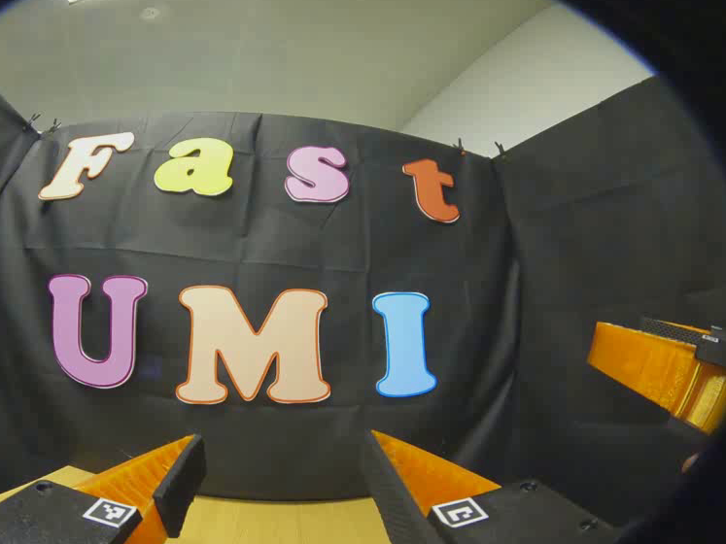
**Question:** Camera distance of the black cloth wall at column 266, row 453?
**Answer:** The black cloth wall at column 266, row 453 sits about 0.568 m away.

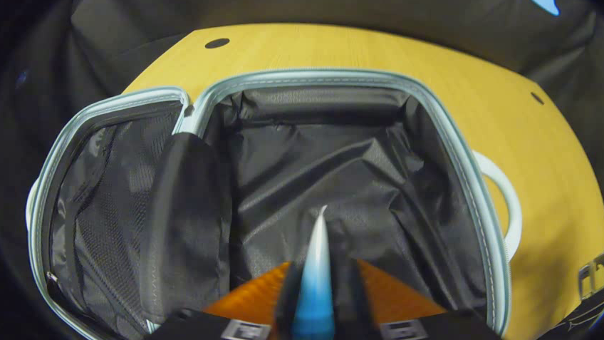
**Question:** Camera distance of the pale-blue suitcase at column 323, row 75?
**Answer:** The pale-blue suitcase at column 323, row 75 sits about 0.201 m away.

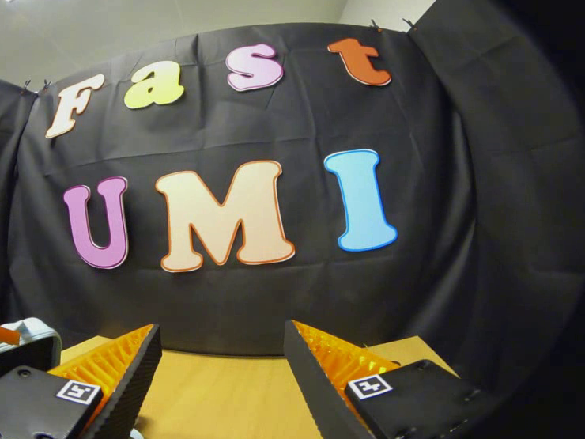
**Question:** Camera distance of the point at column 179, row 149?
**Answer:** The point at column 179, row 149 sits about 0.697 m away.

